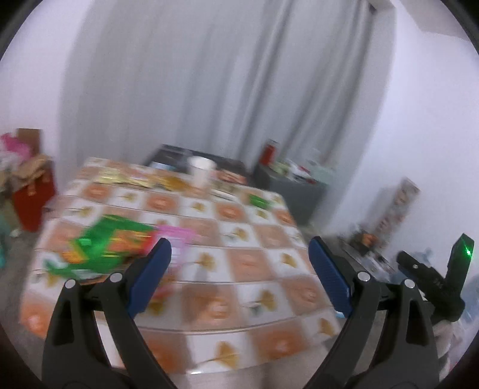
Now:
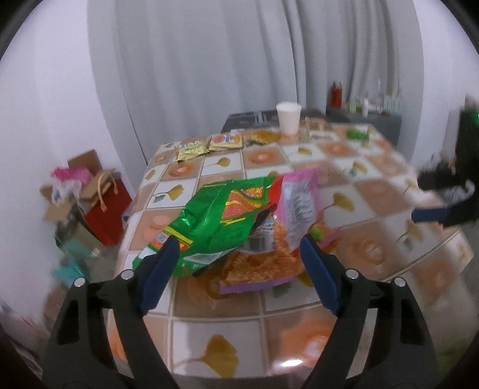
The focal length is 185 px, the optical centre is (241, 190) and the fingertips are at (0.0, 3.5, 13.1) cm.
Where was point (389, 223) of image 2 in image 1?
[244, 289]
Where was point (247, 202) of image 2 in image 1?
[128, 242]
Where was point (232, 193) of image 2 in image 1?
[119, 232]
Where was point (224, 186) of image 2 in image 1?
[118, 222]
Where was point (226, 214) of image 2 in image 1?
[109, 247]
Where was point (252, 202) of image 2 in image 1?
[132, 243]
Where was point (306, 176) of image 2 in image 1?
[180, 235]
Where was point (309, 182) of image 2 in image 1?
[183, 239]
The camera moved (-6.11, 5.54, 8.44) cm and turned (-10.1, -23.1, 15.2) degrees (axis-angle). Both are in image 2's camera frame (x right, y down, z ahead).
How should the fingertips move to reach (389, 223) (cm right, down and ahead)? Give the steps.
Match in image 1: (244, 289)
Lens distortion: too large to triangulate
Estimated depth ≈ 21.5 cm
Right of the camera ≈ 23.2 cm
Down from the camera ≈ 5.1 cm
Offset = (right, down, depth) - fingertips = (23.2, 5.1, 21.5) - (0.0, 3.5, 13.1) = (23.2, 1.6, 8.4) cm
If I closed now, would that point be between the fingertips? no
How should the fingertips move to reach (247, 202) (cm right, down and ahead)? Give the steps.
Match in image 1: (128, 242)
Lens distortion: too large to triangulate
Estimated depth ≈ 24.6 cm
Right of the camera = (x - centre x) * depth / focal length = (247 - 241) * 24.6 / 185 = 0.8 cm
Down from the camera = (y - centre y) * depth / focal length = (202 - 190) * 24.6 / 185 = 1.6 cm
Offset = (right, down, depth) - fingertips = (0.8, 1.6, 24.6) - (0.0, 3.5, 13.1) = (0.8, -1.9, 11.5) cm
If I closed now, would that point be between the fingertips? no
